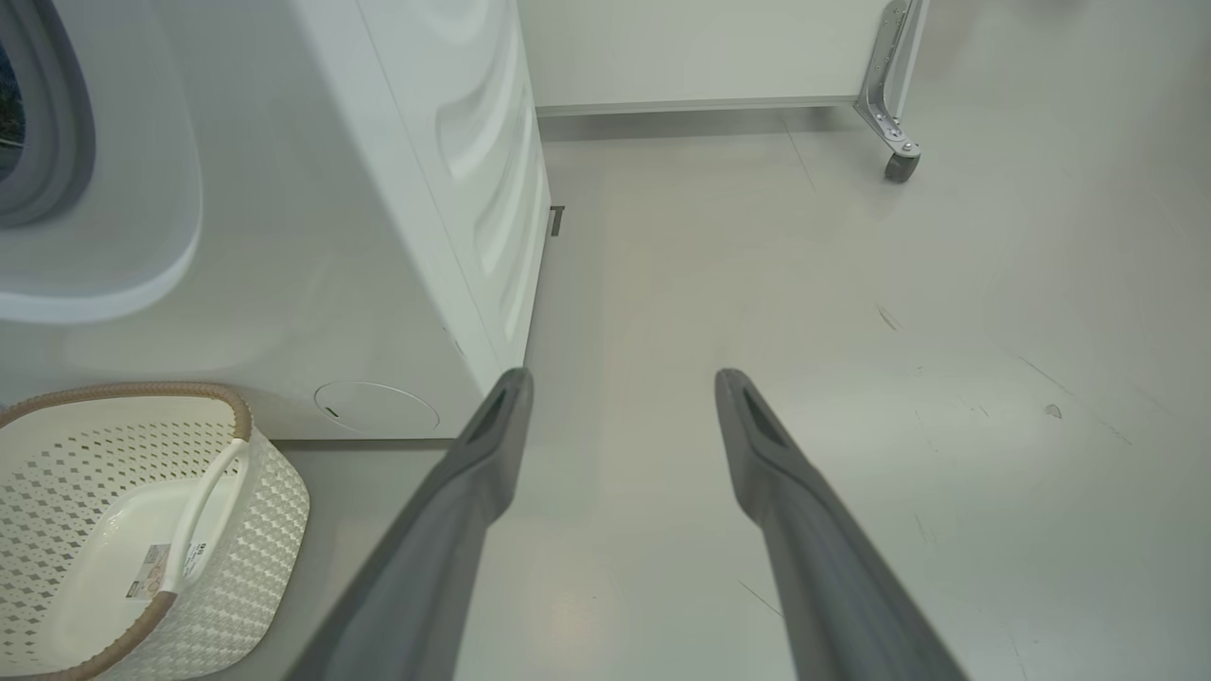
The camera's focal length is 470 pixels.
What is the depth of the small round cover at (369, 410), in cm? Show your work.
Real size ≈ 10.6 cm
Endpoints: (319, 410), (434, 410)
Apparent size = 434 - 319 = 115 px
Depth = focal length × real size / apparent size = 470 × 10.6 / 115 = 43.3 cm
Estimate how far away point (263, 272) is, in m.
0.28
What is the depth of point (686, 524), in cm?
41.4
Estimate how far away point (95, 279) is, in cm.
31.0
